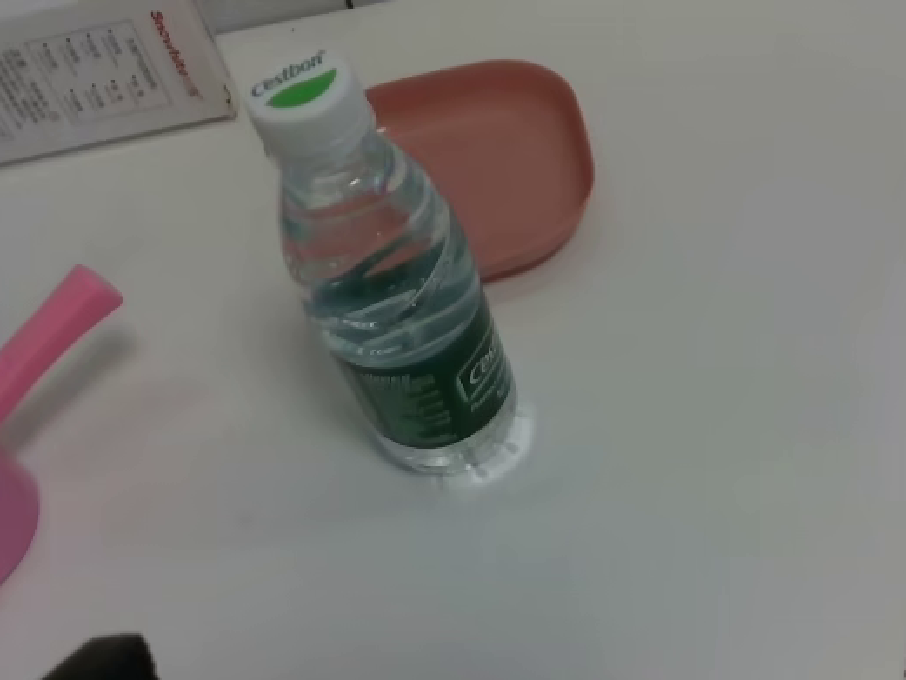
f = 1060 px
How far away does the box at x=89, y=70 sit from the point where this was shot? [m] 0.493
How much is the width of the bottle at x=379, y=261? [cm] 5.1
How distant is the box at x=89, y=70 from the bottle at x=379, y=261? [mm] 282
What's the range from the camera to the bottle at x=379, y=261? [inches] 11.6
